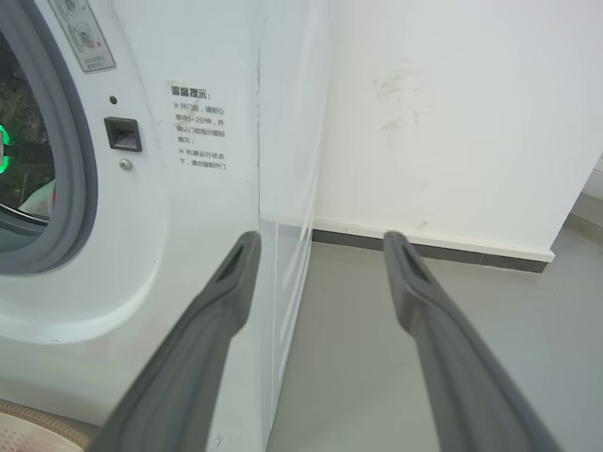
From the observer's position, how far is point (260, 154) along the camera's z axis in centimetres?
19.6

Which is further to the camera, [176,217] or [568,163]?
[568,163]

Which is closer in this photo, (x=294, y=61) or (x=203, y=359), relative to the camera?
(x=203, y=359)

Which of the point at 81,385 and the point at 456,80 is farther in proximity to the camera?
the point at 456,80

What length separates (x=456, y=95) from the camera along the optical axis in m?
0.70

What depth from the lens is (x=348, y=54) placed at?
27.62 inches

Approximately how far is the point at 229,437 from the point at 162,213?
0.34m

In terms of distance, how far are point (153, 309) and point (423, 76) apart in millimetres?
718

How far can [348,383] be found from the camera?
1.904 ft

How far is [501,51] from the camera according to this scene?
25.14 inches

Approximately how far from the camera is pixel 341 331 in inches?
26.84

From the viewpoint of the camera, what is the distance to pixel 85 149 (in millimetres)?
236

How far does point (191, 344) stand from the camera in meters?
0.07

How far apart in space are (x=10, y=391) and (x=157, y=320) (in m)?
0.37

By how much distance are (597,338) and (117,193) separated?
1.00 meters

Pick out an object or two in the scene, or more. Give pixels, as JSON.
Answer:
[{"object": "grey rubber ring", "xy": [73, 189]}]

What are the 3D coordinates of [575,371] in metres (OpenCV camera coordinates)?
(0.581, 0.311, 0.609)

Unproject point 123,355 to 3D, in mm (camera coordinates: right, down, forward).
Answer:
(-190, 138, 337)
